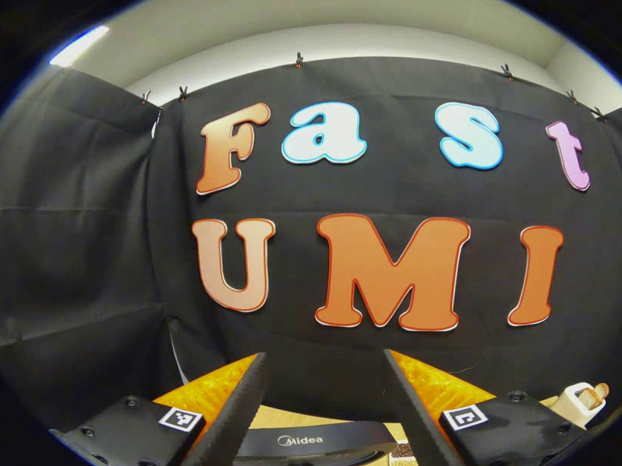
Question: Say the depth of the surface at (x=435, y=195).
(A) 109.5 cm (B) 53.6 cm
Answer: B

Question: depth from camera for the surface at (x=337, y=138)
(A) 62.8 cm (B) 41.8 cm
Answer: A

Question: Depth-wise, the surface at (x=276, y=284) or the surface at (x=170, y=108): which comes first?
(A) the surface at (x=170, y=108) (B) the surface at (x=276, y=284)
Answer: B

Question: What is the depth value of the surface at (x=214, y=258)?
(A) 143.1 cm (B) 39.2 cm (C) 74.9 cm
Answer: C

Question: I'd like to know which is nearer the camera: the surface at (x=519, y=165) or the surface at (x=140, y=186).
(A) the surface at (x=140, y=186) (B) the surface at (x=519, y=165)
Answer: B

